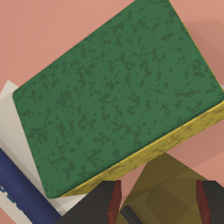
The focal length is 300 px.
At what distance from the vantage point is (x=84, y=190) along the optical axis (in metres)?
0.145

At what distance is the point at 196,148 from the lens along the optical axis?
13.8 cm

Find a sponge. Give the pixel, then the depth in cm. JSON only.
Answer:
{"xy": [118, 98], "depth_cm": 12.3}

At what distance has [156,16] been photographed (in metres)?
0.121

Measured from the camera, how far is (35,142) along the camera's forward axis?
141 millimetres

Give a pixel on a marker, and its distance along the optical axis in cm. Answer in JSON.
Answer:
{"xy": [5, 172], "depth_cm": 17.8}
